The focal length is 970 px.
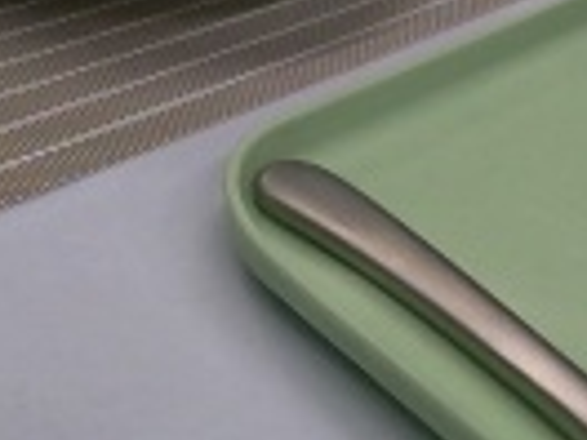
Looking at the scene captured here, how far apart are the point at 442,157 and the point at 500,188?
0.02 meters

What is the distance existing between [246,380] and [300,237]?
0.04 metres

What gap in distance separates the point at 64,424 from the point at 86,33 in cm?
13.4

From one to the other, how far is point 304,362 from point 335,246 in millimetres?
28

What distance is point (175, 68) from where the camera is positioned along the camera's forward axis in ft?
0.85

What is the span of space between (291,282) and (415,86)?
0.296 ft

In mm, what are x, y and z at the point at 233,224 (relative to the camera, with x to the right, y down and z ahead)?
(-12, 1, 196)

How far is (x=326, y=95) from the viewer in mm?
236

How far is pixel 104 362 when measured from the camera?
0.587 feet

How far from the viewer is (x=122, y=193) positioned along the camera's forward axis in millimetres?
216

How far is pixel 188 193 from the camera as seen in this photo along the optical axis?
0.22 metres

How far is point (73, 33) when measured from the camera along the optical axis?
266 mm

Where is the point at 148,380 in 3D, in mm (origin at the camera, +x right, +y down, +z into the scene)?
(-27, 29, 178)

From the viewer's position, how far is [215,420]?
0.570ft

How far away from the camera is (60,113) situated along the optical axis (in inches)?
9.26

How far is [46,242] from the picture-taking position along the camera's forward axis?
20.0cm

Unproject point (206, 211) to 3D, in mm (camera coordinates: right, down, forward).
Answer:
(-20, -2, 216)

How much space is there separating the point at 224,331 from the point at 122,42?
10.9cm
